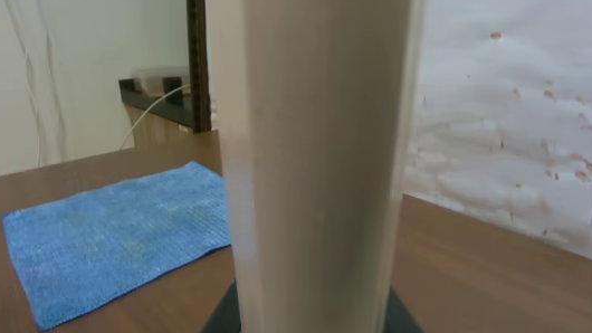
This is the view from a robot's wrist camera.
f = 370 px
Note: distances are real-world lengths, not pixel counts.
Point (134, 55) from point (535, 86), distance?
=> 1569 mm
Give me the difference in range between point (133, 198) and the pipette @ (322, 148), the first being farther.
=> 542 mm
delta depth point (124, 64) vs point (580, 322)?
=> 1241 mm
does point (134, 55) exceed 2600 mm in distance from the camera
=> no
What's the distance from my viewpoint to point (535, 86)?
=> 429 mm
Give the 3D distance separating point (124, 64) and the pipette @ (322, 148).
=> 1745 mm
